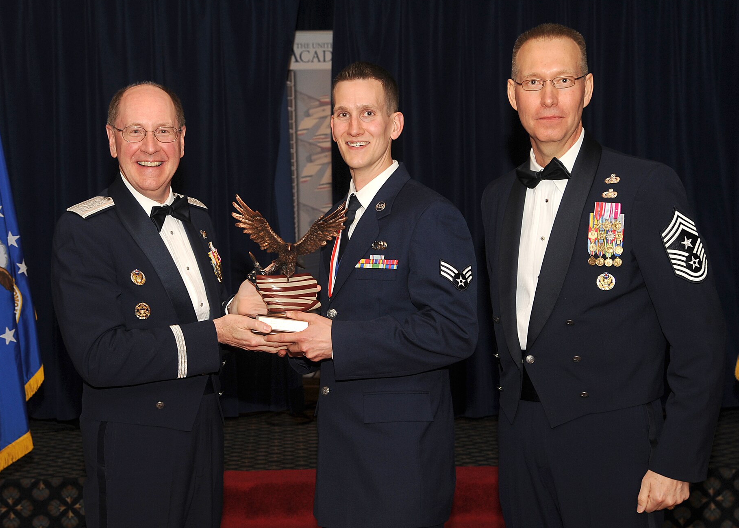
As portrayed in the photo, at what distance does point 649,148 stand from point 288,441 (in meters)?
3.26

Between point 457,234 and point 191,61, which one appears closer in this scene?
point 457,234

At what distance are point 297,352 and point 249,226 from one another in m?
0.37

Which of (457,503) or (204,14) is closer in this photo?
(457,503)

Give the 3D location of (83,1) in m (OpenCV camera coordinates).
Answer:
(-1.95, -1.78, 4.82)

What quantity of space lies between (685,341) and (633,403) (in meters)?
0.21

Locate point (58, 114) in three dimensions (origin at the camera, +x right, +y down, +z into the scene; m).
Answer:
(-2.10, -1.01, 4.78)

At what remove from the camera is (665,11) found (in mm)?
5082

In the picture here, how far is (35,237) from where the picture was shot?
190 inches

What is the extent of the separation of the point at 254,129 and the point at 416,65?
122 centimetres

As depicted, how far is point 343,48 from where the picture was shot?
4.93m

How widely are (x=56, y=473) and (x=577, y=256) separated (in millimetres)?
2848

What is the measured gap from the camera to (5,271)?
3085 millimetres

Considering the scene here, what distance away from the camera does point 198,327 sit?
1971mm

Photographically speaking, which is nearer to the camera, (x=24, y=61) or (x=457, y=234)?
(x=457, y=234)

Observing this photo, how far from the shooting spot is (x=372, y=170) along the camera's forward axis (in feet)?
6.69

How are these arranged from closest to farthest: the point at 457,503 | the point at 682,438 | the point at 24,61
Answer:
the point at 682,438
the point at 457,503
the point at 24,61

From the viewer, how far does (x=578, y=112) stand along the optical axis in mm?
1941

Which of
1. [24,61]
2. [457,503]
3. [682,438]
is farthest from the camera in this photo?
[24,61]

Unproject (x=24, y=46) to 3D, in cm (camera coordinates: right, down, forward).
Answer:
(-233, -147, 478)

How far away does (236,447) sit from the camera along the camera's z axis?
13.6 ft

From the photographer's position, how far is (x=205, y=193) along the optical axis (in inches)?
193

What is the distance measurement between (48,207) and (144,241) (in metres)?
3.29
